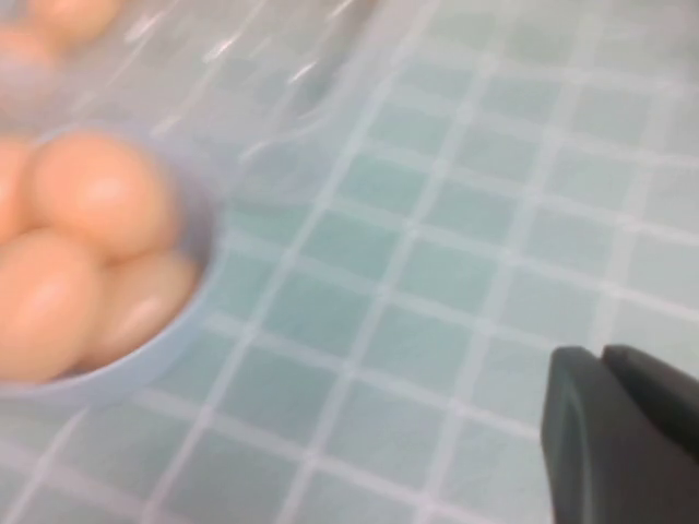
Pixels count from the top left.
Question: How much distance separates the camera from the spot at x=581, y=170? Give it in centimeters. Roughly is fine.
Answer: 33 centimeters

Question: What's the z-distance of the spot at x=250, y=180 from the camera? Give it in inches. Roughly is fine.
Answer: 13 inches

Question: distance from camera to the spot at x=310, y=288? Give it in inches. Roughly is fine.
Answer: 12 inches

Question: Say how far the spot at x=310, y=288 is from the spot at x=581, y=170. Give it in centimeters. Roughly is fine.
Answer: 15 centimeters

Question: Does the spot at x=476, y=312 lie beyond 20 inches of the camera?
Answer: no

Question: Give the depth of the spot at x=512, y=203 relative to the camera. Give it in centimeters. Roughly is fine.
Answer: 32 centimeters

